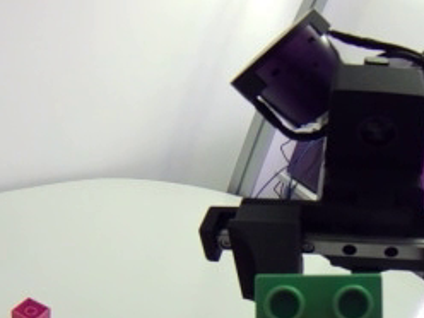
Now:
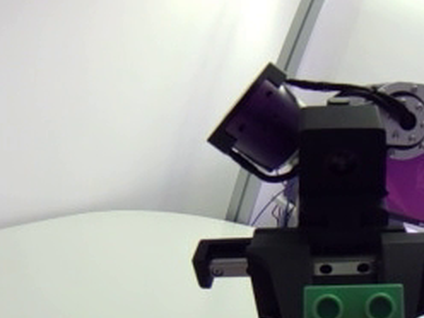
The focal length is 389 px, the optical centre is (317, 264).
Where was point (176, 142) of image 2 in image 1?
[181, 113]
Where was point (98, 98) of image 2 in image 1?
[102, 64]
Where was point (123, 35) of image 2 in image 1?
[131, 1]
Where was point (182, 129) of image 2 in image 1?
[187, 99]
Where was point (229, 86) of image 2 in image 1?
[237, 59]
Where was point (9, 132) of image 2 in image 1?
[9, 95]
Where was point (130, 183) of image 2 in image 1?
[131, 152]
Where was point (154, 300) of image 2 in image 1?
[150, 270]
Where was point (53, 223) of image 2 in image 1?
[51, 189]
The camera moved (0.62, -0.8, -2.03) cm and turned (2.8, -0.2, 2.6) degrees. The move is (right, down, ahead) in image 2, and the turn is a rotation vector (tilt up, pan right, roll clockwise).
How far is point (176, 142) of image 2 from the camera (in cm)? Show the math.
In image 1: (181, 113)
Lens distortion: too large to triangulate
Estimated depth: about 100.9 cm
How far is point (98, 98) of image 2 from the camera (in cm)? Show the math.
In image 1: (102, 64)
Lens distortion: too large to triangulate
Estimated depth: about 67.1 cm
